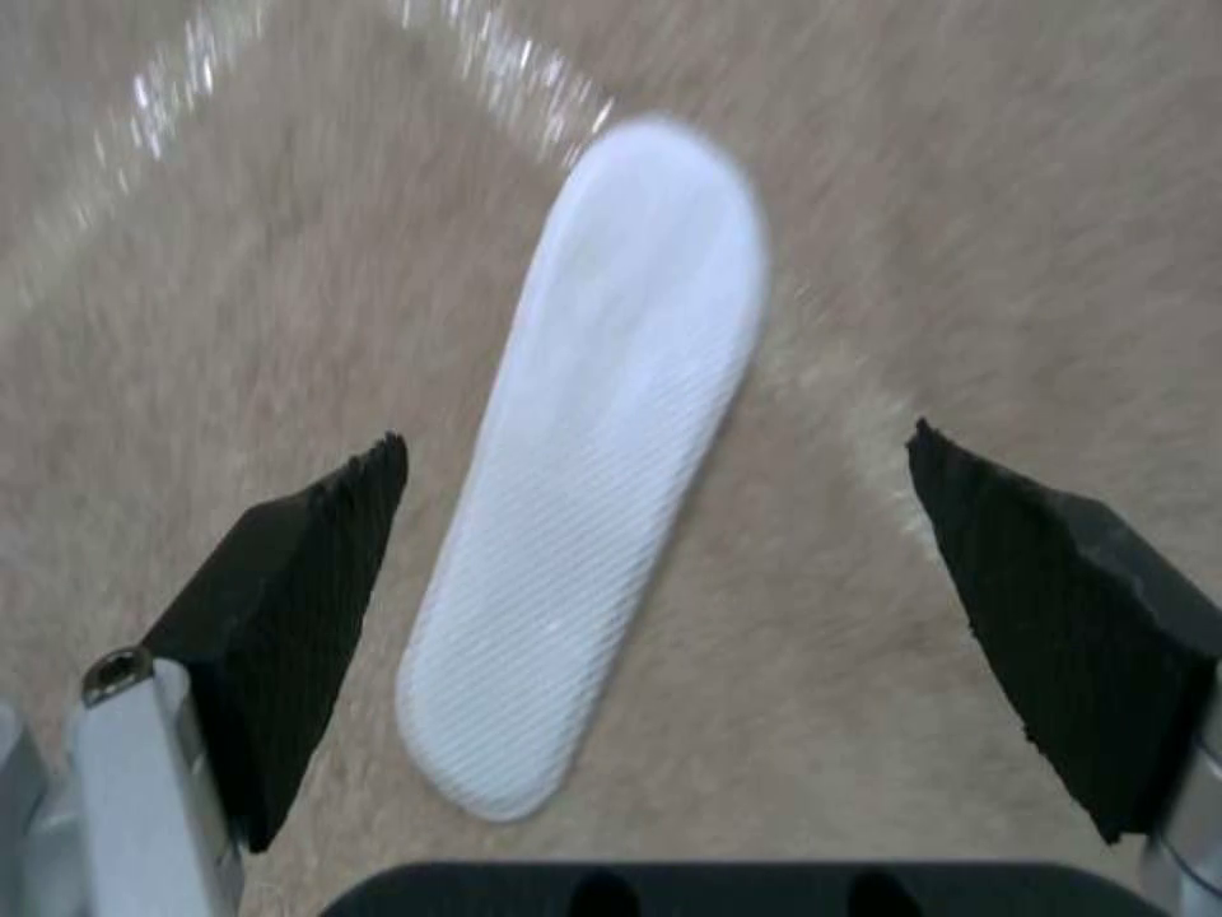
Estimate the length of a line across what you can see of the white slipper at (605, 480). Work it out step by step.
Physical span: about 10.1 cm
Opposite edges: (479, 435), (679, 506)
Span in pixels = sqrt((679 - 479)^2 + (506 - 435)^2) = 212 px
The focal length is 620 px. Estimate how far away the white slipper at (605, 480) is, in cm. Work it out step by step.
Depth = focal length * physical span / span in pixels = 620 * 10.1 / 212 = 29.5 cm
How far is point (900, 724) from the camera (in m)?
0.262
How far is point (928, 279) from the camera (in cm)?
29.8
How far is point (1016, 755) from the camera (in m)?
0.255
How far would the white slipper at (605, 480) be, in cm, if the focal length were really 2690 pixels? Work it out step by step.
Depth = focal length * physical span / span in pixels = 2690 * 10.1 / 212 = 128.2 cm
